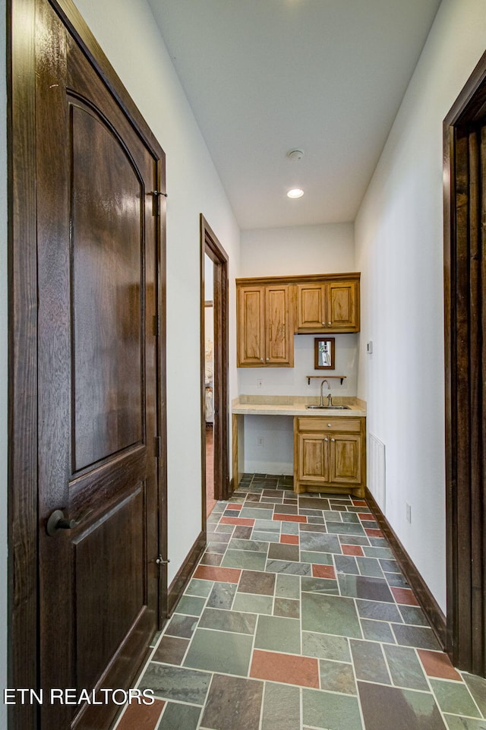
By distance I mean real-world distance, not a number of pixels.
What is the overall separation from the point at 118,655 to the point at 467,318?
1957 millimetres

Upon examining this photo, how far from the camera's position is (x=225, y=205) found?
10.9 feet

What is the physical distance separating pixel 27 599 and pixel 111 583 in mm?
477

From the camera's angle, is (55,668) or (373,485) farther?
(373,485)

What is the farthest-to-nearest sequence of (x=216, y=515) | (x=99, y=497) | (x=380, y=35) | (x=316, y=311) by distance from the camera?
(x=316, y=311) > (x=216, y=515) > (x=380, y=35) > (x=99, y=497)

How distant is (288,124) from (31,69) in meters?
2.02

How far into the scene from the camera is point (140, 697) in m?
1.30

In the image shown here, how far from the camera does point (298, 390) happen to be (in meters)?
4.11

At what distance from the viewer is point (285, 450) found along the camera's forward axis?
408 centimetres

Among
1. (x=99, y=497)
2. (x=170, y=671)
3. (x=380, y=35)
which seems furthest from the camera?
(x=380, y=35)

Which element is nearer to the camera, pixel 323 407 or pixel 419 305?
pixel 419 305

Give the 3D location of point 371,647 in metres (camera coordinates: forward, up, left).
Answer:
(1.52, -1.31, -0.60)

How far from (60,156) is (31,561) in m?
1.09

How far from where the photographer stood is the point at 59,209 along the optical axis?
923 millimetres

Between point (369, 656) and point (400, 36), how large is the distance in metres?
3.04

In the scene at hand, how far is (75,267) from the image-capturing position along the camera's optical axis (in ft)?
3.34

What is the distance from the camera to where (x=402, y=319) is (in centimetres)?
216

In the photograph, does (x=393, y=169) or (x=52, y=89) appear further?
(x=393, y=169)

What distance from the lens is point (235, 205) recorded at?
358 cm

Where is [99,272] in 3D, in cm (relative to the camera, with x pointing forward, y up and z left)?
(114, 32, 50)

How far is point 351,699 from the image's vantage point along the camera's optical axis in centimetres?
129

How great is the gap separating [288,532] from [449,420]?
167 cm

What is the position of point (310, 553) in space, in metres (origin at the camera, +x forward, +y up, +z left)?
(2.31, -1.32, -0.47)
